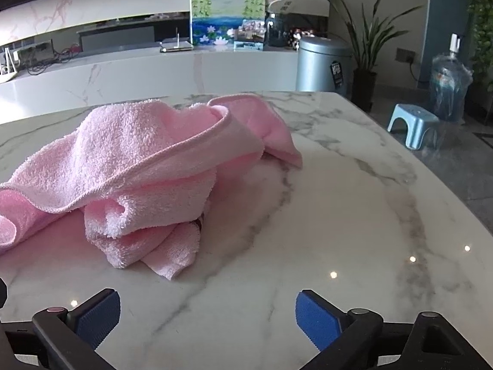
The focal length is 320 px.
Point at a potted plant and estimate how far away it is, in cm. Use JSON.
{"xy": [368, 40], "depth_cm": 130.8}
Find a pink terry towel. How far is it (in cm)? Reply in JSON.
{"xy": [141, 168], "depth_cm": 18.0}
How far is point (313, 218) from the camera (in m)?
0.261
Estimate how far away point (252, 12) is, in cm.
134.5
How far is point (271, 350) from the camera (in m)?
0.172
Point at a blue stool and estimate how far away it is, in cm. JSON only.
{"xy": [418, 120], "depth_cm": 112.3}
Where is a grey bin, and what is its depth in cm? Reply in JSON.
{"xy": [325, 59], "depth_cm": 112.2}
